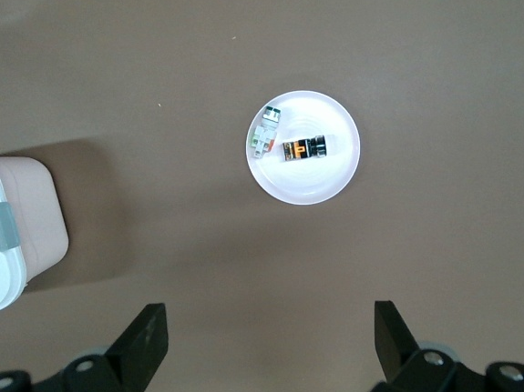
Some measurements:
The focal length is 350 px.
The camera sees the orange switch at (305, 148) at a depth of 55 cm.
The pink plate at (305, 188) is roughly 19 cm across.
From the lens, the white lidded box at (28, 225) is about 53 cm away.
